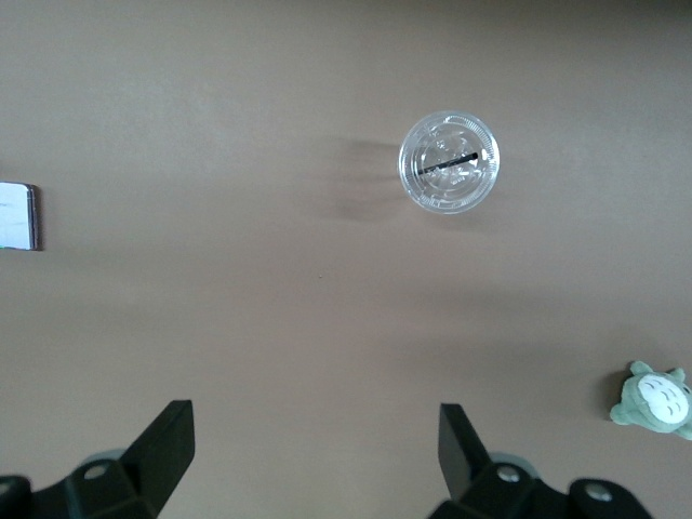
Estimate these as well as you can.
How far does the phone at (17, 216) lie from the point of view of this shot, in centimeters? 53.1
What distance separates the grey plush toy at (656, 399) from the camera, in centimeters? 53.8
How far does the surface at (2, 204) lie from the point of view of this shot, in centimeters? 52.8
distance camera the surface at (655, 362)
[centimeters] 58.9
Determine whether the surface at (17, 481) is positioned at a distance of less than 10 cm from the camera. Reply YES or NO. NO
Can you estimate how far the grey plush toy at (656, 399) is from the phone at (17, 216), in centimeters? 85.8
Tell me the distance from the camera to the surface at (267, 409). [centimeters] 59.8
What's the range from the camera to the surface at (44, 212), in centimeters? 55.1
